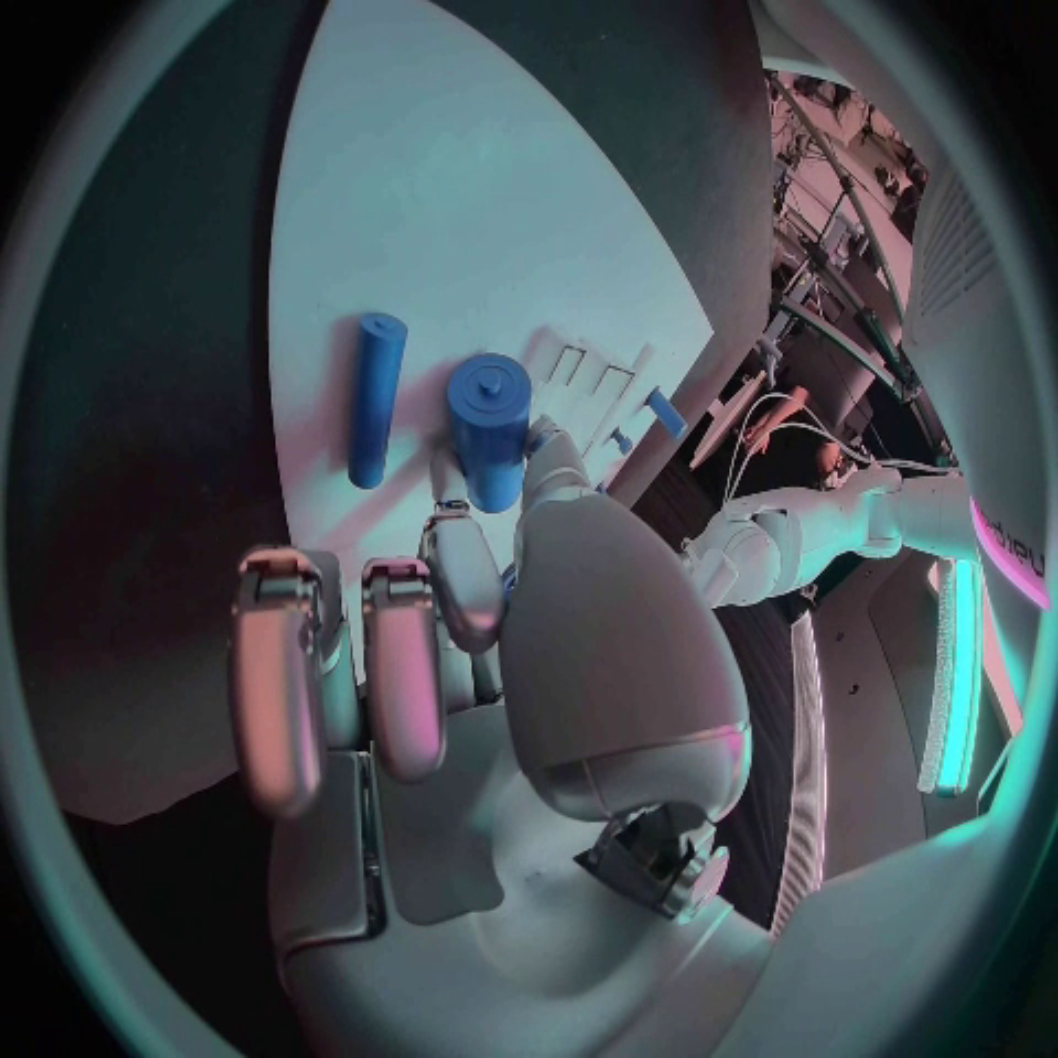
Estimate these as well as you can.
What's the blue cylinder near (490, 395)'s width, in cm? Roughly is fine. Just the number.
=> 3
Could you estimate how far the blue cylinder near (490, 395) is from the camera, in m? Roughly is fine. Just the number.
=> 0.10
